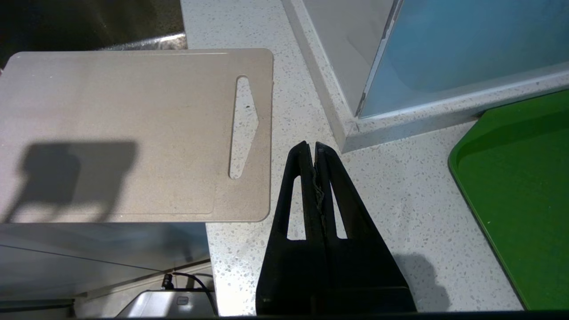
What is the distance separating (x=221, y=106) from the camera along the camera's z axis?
1.241ft

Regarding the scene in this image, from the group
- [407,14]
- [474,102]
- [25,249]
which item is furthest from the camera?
[25,249]

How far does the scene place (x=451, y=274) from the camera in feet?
0.95

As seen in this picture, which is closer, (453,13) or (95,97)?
(453,13)

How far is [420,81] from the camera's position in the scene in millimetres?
282

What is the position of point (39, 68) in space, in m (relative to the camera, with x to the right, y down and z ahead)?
(-0.343, -0.129, 0.389)

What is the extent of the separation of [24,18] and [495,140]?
884mm

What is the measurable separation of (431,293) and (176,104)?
370mm

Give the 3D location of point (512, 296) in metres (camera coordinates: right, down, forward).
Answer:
(0.223, 0.134, 0.280)

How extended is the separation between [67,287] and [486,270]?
1.14 m

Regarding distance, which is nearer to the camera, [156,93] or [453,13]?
[453,13]

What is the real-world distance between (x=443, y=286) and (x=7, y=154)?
50.7 centimetres

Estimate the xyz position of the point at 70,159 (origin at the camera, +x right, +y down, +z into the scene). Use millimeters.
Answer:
(-260, -3, 338)

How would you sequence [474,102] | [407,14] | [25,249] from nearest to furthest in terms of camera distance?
[407,14] → [474,102] → [25,249]

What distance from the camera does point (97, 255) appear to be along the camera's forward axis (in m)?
0.65

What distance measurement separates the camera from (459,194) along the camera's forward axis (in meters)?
0.33

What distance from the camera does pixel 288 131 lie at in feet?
1.20

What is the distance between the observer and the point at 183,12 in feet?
1.52

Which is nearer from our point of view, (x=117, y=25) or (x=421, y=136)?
(x=421, y=136)

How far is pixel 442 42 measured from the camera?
235mm

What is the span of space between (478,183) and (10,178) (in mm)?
537

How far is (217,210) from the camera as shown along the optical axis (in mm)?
319

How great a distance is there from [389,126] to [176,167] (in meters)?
0.25
